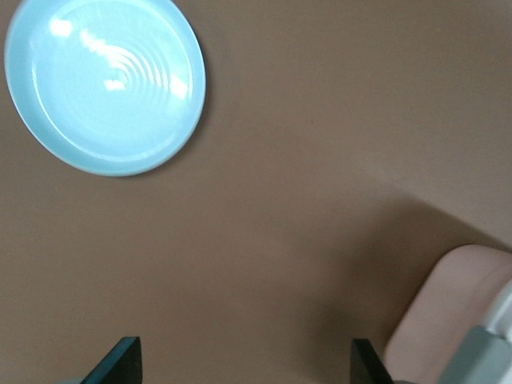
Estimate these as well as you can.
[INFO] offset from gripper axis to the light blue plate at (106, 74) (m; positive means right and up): -0.149, 0.192
